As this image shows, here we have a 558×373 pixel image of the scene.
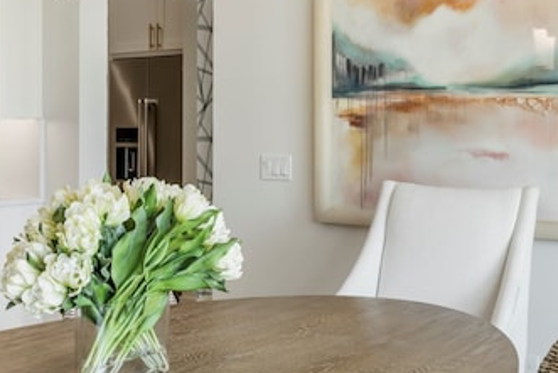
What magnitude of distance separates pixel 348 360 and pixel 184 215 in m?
0.57

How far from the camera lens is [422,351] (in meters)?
1.99

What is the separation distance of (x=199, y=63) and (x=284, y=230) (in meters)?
1.90

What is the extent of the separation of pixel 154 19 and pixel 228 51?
199cm

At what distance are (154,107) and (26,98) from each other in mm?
1218

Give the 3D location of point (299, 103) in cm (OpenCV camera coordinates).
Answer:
(9, -36, 379)

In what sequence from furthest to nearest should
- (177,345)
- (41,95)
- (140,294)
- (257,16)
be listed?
1. (41,95)
2. (257,16)
3. (177,345)
4. (140,294)

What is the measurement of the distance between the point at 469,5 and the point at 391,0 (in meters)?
0.32

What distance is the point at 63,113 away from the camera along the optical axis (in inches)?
180

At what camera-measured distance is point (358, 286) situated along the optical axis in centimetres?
297

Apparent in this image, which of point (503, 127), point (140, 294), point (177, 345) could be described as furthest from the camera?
point (503, 127)

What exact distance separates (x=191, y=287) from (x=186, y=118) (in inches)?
163

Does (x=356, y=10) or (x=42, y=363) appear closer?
(x=42, y=363)

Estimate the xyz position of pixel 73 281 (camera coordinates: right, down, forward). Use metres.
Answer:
(-0.35, 0.16, 1.46)

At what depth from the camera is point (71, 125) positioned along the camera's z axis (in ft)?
14.8

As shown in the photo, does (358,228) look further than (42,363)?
Yes

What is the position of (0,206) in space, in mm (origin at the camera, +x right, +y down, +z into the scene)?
(-1458, 109, 4420)

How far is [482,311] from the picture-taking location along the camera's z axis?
2.85 metres

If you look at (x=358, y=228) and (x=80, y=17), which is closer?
(x=358, y=228)

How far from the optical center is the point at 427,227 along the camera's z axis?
300 cm

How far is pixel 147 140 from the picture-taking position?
5656 millimetres

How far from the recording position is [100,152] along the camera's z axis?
4.61 metres

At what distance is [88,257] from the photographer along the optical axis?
4.85 ft
